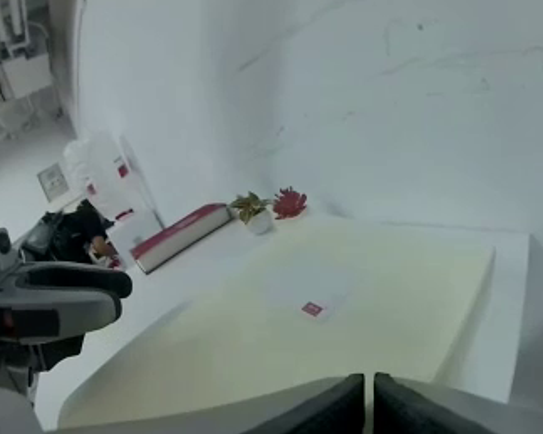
The range from the camera to the spot at (x=183, y=41) is 0.558 m.
The range from the camera to the spot at (x=332, y=148) is 0.373 m.
The range from the camera to the spot at (x=240, y=136) is 0.543 m.
The range from the camera to the spot at (x=401, y=46) is 0.232 m.
